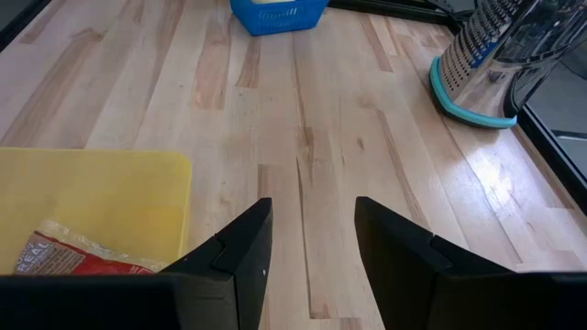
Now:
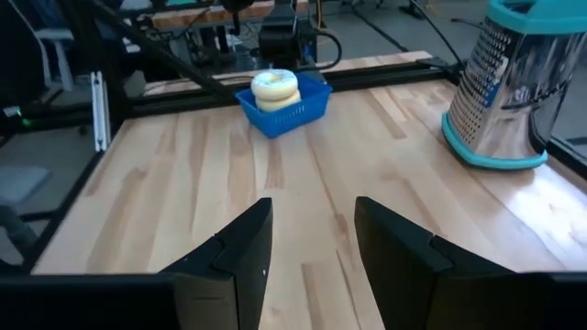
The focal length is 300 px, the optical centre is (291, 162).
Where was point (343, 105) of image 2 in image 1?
[337, 23]
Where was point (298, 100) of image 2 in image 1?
[292, 0]
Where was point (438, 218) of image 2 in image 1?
[402, 155]
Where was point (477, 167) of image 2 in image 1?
[451, 116]
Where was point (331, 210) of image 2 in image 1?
[300, 121]
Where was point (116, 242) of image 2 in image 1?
[56, 100]
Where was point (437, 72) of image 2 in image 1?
[440, 16]
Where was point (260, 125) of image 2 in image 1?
[245, 19]
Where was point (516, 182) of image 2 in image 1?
[481, 139]
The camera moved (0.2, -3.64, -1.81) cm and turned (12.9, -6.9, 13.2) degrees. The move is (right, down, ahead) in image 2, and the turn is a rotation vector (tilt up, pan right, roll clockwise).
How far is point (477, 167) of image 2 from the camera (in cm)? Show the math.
In image 1: (451, 116)
Lens distortion: small
With the camera's turn undone = (451, 116) rotated by (-12.9, 6.9, -13.2) degrees = (488, 141)
Disparity in y = 141 - 167 = -26 px
Pixels from centre = 141 - 162 = -21 px
Depth = (focal length × move down - pixels from centre × move ahead) / disparity = (300 × (-3.64) - (-21) × (-1.81)) / (-26) = (-1092 - 38.01) / (-26) = -1130.01 / (-26) = 43.5 cm
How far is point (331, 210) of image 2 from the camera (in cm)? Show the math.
In image 1: (300, 121)
Lens distortion: small
With the camera's turn undone = (300, 121) rotated by (-12.9, 6.9, -13.2) degrees = (334, 183)
Disparity in y = 183 - 210 = -27 px
Pixels from centre = 183 - 162 = 21 px
Depth = (focal length × move down - pixels from centre × move ahead) / disparity = (300 × (-3.64) - 21 × (-1.81)) / (-27) = (-1092 - (-38.01)) / (-27) = -1053.99 / (-27) = 39.0 cm
